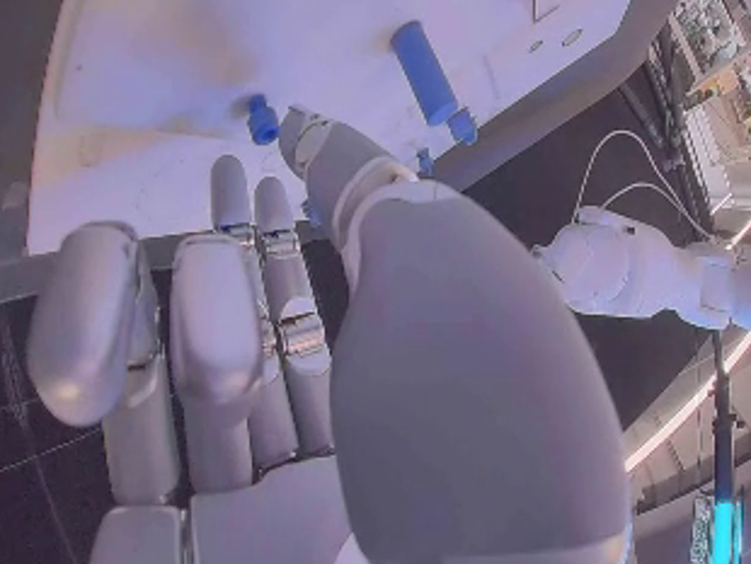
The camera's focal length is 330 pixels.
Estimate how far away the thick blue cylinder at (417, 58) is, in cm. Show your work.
True size ~ 4.2 cm
Opposite edges: (402, 25), (446, 119)
Size in pixels = sqrt((446 - 402)**2 + (119 - 25)**2) = 104 px
Depth = focal length * true size / size in pixels = 330 * 4.2 / 104 = 13.3 cm
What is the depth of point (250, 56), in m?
0.126
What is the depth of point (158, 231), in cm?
20.8
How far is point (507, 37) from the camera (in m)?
0.197
